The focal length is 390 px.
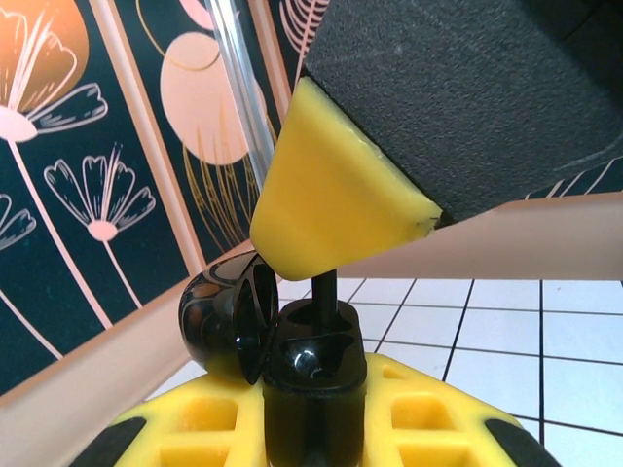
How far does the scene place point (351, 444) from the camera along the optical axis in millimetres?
67

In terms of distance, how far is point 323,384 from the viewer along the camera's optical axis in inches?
2.62

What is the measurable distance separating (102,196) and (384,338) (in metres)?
0.463

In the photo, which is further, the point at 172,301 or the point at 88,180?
the point at 172,301

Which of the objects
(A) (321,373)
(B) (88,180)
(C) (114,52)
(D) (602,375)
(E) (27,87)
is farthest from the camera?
(C) (114,52)

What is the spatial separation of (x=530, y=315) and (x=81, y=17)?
76.2 centimetres

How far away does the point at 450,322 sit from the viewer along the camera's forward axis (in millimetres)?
557

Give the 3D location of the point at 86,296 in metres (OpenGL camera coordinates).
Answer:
(-0.312, -0.085, -0.534)

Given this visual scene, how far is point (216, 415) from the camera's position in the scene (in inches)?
2.74

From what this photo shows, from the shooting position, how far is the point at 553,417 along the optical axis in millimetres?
370

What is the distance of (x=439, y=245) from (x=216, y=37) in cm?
60.8

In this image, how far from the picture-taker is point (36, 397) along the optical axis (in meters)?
0.476

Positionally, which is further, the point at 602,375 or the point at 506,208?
the point at 506,208

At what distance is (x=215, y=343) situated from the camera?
68 millimetres

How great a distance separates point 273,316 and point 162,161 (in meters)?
0.630

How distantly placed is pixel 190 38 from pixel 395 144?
78.4 cm

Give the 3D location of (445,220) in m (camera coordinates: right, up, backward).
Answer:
(0.022, 0.002, -0.062)

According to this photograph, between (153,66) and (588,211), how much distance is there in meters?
0.747

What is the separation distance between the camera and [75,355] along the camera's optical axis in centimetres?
51.7

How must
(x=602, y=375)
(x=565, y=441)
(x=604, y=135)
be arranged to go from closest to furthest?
(x=604, y=135) → (x=565, y=441) → (x=602, y=375)

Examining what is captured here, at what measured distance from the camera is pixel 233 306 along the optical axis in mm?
69

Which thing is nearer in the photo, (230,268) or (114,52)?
(230,268)

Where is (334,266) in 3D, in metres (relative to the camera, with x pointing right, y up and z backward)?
(0.005, -0.006, -0.075)
